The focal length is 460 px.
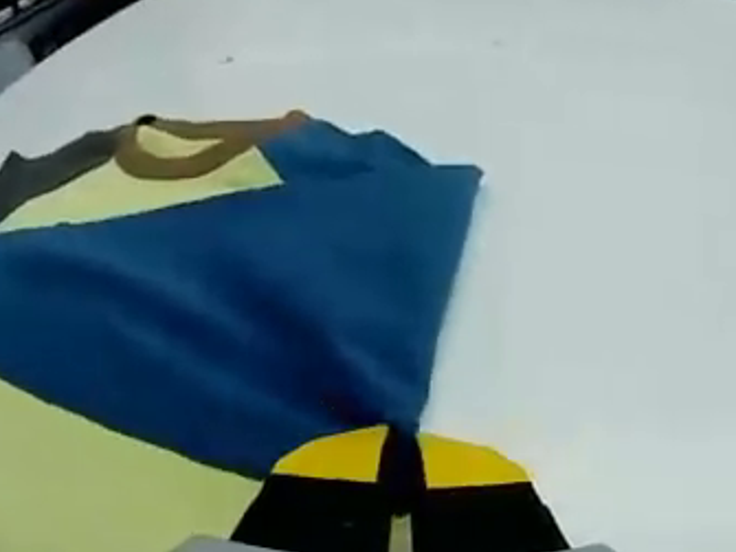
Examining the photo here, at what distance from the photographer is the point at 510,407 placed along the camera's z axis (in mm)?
132

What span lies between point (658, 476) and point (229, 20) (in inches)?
22.58

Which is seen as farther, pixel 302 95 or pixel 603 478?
pixel 302 95

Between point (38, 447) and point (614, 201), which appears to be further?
point (614, 201)

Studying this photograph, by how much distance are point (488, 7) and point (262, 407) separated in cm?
42.5

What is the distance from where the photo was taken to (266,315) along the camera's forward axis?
5.77 inches

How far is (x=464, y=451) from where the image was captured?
0.10 m

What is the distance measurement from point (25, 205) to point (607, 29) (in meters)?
0.48

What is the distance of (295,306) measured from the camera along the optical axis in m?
0.15

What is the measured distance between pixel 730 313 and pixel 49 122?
1.731 feet

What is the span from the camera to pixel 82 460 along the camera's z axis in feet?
0.43

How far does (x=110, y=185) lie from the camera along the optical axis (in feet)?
0.81

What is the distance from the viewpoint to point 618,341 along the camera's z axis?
0.14 metres

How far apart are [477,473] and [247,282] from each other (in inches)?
3.92

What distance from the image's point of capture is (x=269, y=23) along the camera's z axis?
436 mm

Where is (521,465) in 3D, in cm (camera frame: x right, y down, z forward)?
(4.3, 5.5, 12.0)

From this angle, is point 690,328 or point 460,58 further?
point 460,58

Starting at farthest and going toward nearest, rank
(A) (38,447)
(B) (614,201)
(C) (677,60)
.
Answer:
1. (C) (677,60)
2. (B) (614,201)
3. (A) (38,447)

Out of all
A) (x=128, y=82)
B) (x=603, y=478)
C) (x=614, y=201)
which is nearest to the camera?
(x=603, y=478)

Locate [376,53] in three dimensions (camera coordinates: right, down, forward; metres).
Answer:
(0.006, -0.171, 0.329)

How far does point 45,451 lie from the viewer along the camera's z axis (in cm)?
13.5

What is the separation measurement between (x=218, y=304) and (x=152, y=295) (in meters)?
0.03

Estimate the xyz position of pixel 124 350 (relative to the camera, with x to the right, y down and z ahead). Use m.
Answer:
(-0.087, 0.029, 0.149)
